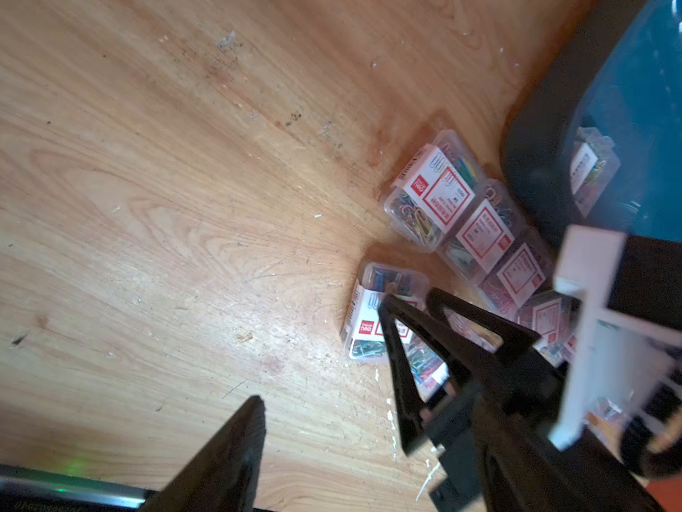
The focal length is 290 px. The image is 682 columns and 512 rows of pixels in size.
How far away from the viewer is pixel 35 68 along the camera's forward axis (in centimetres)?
14.8

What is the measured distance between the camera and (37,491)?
0.20 m

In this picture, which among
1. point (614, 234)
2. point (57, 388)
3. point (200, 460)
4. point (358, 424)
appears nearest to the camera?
point (200, 460)

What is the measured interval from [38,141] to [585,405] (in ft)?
0.92

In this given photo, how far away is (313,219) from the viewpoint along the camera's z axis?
20.1 cm

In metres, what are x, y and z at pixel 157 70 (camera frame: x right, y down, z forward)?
(-0.095, -0.092, 0.158)

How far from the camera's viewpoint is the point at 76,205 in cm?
16.7

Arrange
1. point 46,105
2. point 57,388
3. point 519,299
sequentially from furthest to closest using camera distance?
point 519,299
point 57,388
point 46,105

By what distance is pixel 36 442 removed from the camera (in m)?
0.20

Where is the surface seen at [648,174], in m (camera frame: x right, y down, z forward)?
(0.328, -0.081, 0.271)

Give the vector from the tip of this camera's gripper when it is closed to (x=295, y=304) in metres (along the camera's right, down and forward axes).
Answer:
(-0.042, -0.015, 0.119)

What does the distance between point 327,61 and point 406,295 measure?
160mm

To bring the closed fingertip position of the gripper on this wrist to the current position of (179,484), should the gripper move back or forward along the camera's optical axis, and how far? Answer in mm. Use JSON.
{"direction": "back", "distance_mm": 29}

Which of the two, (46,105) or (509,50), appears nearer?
(46,105)

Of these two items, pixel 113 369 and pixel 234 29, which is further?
pixel 113 369

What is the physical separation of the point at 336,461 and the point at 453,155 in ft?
0.87

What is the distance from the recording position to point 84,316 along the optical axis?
0.603 feet

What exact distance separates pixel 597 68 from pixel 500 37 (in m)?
0.08

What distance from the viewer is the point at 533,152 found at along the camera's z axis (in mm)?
184

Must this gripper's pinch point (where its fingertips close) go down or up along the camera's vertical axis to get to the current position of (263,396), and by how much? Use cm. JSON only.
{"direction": "down", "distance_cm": 5.2}

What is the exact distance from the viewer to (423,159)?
7.27 inches

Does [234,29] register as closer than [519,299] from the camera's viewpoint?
Yes

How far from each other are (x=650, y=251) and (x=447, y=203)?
108 mm

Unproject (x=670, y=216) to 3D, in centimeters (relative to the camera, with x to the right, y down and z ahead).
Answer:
(38.8, -4.4, 29.9)

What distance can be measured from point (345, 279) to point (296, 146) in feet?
0.31

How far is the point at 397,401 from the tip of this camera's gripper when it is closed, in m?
0.10

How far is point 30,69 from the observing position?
0.15 meters
